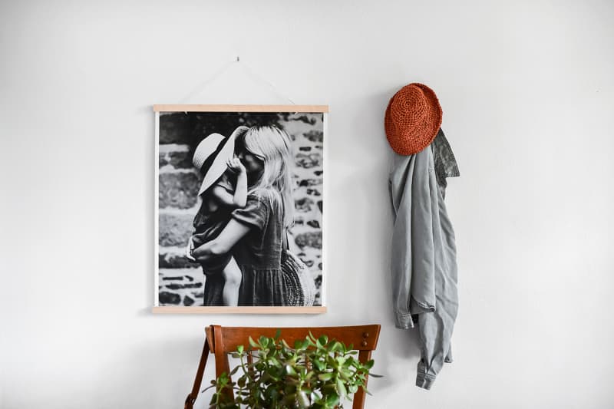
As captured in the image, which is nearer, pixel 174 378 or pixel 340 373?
pixel 340 373

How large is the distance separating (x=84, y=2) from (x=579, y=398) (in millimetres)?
2414

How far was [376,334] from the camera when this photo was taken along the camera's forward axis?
1.58 m

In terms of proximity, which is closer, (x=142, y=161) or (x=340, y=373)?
(x=340, y=373)

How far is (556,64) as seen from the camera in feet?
5.76

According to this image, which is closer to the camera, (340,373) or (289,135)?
(340,373)

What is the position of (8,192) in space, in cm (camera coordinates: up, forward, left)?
(5, 176, 115)

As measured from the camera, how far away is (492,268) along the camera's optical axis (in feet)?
5.70

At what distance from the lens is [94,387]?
1.73 m

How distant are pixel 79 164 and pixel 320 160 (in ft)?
3.04

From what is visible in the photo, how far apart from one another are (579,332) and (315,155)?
120cm

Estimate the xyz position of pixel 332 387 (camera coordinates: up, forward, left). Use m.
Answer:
(-0.47, 1.17, -0.07)

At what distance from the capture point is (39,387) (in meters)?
1.73

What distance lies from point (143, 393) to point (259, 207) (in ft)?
2.70

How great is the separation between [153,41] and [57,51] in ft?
1.24

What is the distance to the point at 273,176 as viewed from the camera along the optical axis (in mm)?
1721

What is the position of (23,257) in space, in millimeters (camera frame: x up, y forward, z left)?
(-202, 1755, 1084)

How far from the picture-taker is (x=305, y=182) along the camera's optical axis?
172cm

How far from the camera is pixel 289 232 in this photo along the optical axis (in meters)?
1.71

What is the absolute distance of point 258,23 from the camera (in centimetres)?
176

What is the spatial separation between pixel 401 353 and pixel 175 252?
3.06 feet
